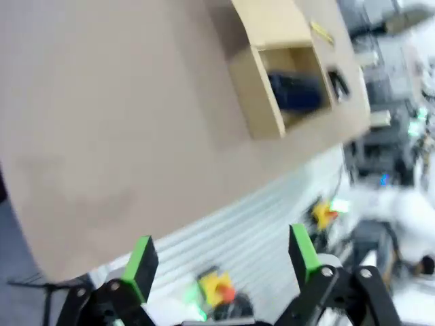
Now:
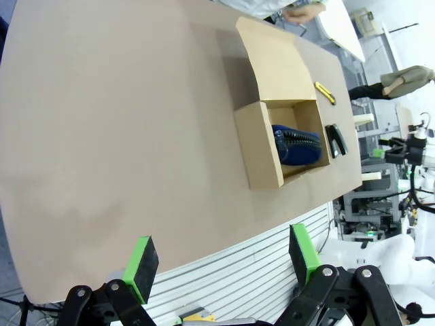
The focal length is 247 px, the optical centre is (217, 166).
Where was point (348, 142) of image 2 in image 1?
[352, 83]
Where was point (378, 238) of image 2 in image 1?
[391, 183]
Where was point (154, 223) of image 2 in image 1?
[154, 187]
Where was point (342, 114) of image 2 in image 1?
[342, 54]
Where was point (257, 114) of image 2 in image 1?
[249, 61]
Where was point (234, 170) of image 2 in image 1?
[232, 122]
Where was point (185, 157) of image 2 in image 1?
[178, 115]
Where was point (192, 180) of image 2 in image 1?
[188, 137]
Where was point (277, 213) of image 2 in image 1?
[283, 162]
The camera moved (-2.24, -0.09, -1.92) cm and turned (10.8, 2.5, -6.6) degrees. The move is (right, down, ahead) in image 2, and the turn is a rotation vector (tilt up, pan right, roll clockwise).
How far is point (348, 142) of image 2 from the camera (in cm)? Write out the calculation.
Same point in image 1: (352, 83)
Lens distortion: too large to triangulate
Depth ≈ 91.8 cm
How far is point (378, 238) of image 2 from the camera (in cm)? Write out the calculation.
Same point in image 1: (391, 183)
Lens distortion: too large to triangulate
Depth ≈ 235.2 cm
